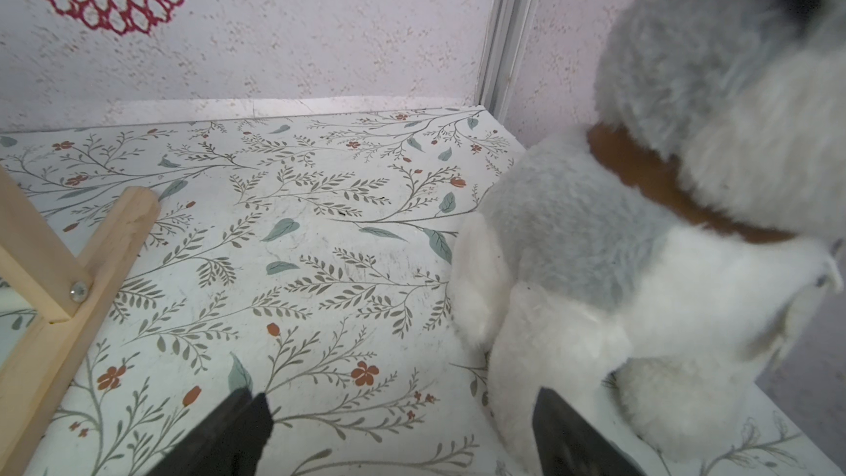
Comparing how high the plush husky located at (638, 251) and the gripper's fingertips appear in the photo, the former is higher.
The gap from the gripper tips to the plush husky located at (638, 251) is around 3.7 inches.
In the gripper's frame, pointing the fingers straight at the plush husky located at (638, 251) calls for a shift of 3.3 inches to the right and 1.1 inches up.
